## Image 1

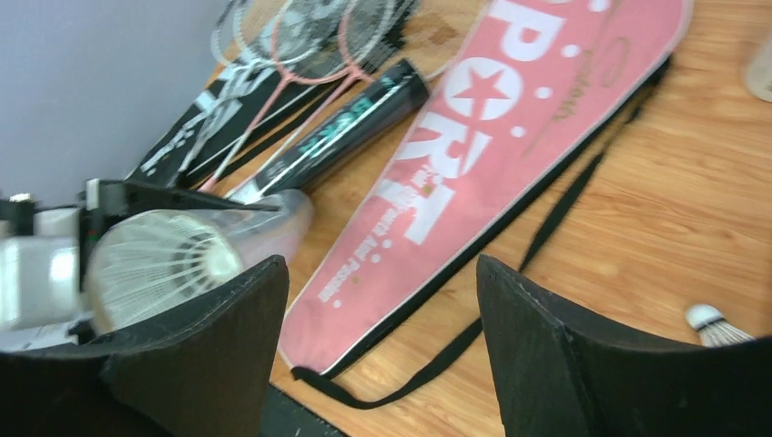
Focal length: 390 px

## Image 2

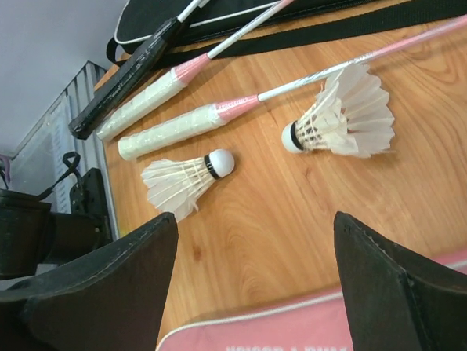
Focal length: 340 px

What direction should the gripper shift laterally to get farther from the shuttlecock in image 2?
left
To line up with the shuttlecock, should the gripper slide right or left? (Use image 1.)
right
